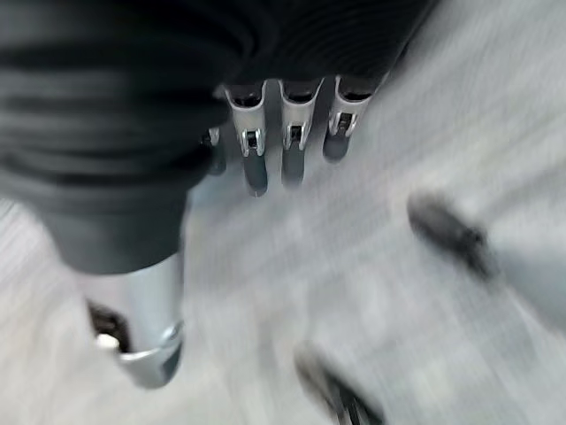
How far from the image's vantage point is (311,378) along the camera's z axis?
0.540m

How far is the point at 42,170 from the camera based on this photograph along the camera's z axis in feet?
0.152

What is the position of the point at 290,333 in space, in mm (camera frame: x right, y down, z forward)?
(43, 213, 556)

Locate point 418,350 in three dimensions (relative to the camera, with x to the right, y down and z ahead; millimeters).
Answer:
(261, 216, 490)

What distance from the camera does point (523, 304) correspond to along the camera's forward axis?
0.447m

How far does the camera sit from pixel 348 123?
6.09 inches

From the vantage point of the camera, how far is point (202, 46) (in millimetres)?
44

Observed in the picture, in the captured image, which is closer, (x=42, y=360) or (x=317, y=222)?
(x=317, y=222)

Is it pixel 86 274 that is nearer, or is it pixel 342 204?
pixel 86 274

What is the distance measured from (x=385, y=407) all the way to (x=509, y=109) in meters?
0.548

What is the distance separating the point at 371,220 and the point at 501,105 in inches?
10.76

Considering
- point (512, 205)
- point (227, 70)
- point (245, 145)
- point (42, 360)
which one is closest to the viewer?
point (227, 70)

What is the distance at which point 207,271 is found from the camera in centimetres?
62.0

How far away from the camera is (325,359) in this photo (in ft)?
1.753

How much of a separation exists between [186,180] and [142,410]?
2.715ft

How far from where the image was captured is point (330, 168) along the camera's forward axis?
1.777 feet

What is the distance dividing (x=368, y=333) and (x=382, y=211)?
224 mm

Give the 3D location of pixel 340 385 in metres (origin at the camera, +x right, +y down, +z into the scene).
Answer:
(0.132, 0.297, 0.524)

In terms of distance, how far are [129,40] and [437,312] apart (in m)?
0.569

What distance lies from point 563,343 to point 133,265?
63.9cm

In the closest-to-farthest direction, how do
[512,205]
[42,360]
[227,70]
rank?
[227,70]
[512,205]
[42,360]

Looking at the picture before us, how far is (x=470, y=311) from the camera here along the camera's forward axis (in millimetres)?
470

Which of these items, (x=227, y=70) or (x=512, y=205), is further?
(x=512, y=205)
